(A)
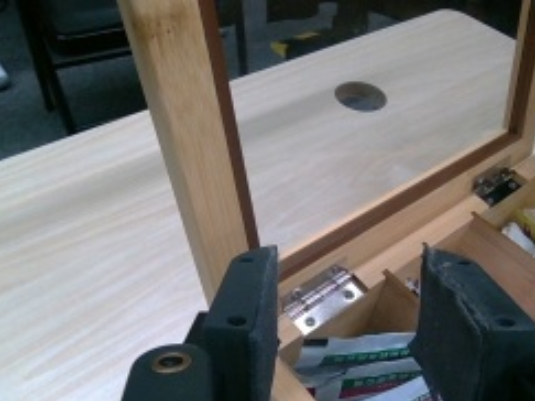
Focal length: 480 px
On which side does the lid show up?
right

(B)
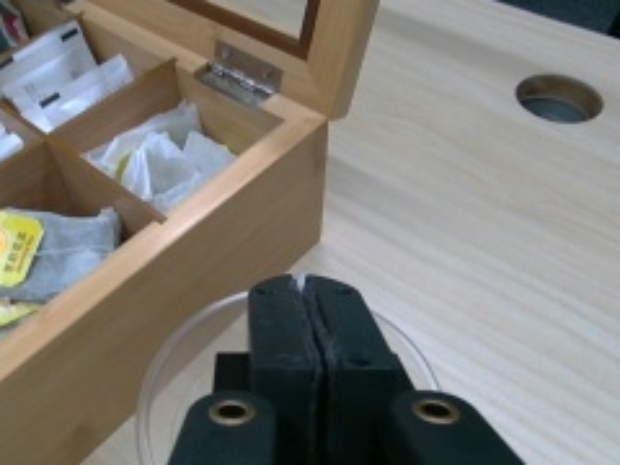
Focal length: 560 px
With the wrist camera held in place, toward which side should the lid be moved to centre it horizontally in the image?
right

